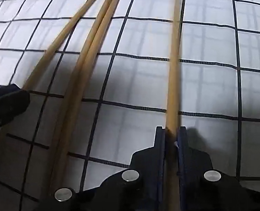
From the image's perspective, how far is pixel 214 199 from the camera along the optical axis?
0.070m

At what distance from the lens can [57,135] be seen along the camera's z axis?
14.2 centimetres

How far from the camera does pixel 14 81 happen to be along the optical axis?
17.1 cm

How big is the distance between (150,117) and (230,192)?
3.10 inches

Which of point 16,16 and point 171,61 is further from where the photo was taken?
point 16,16

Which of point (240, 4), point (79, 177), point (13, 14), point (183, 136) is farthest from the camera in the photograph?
point (13, 14)

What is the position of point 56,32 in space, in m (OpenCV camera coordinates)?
(-0.072, -0.066, 0.183)

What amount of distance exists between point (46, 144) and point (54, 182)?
0.028 m

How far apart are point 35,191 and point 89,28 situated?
0.453 ft

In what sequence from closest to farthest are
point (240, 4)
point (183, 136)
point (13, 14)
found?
point (183, 136) < point (240, 4) < point (13, 14)

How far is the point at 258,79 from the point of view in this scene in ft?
0.432

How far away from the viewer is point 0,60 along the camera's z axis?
0.186 metres

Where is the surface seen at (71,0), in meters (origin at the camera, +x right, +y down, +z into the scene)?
(-0.065, -0.106, 0.197)

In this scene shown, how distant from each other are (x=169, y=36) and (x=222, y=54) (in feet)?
0.143

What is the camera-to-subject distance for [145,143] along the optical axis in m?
0.131

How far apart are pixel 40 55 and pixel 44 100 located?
4.7 cm

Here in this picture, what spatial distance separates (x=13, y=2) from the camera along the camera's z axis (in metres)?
0.222

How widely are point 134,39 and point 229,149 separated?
10.8cm

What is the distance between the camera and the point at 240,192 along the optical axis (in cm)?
6.5

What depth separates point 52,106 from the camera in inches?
6.04

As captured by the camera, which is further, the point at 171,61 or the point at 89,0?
the point at 89,0

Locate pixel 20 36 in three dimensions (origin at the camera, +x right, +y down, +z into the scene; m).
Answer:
(-0.117, -0.067, 0.192)
